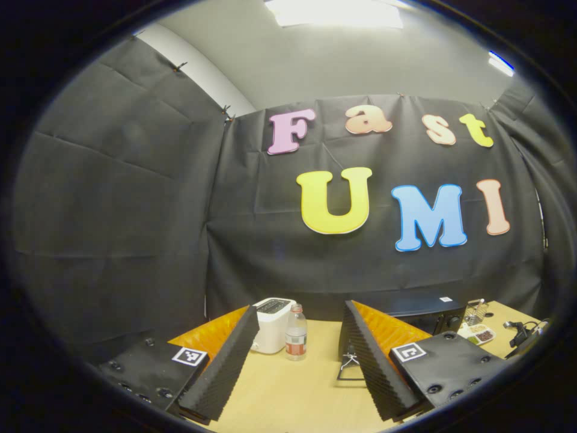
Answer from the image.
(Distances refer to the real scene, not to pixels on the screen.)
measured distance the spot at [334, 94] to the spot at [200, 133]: 195.4 cm
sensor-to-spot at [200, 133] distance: 105.4 cm
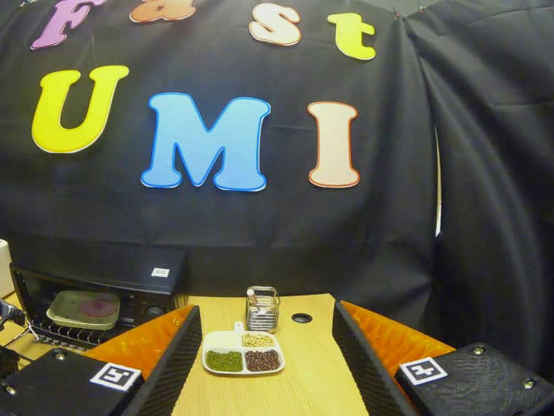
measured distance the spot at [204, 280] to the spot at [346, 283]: 43.9 cm
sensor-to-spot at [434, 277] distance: 84.5 cm
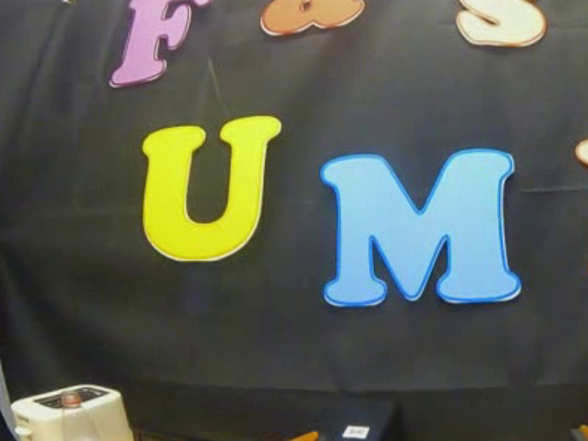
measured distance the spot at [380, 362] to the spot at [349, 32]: 73.7 cm
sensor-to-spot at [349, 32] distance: 91.9 cm
